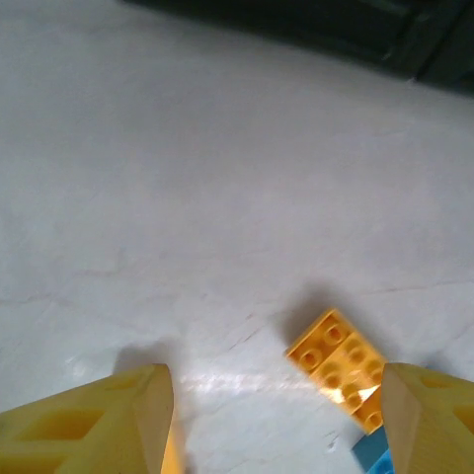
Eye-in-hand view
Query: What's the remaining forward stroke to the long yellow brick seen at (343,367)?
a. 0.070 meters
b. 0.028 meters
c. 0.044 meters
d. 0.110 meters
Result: a.
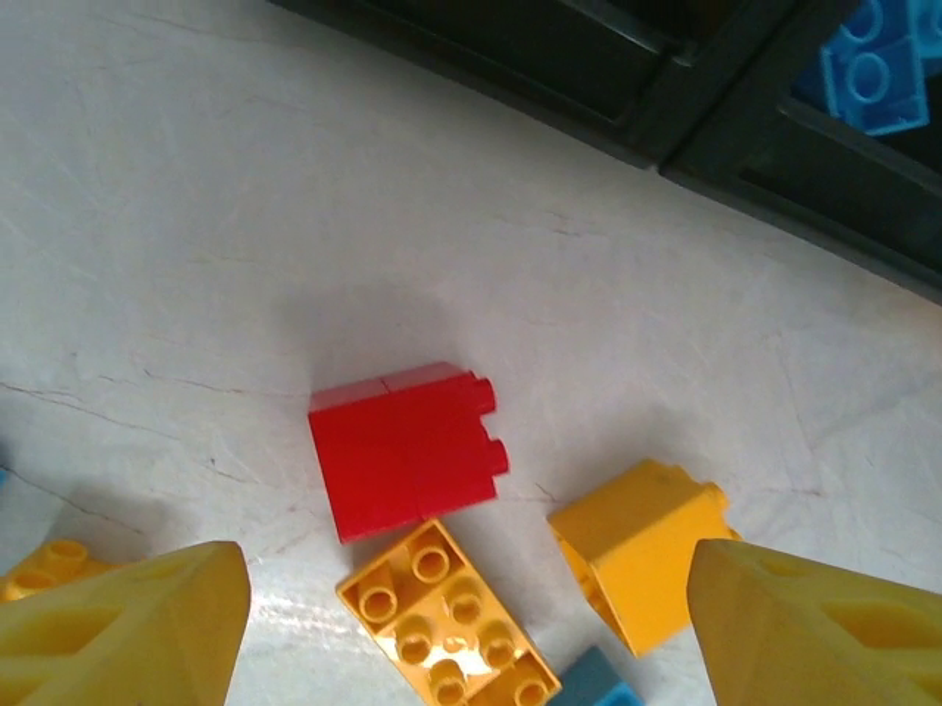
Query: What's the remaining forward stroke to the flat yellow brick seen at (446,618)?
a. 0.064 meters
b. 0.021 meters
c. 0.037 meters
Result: c.
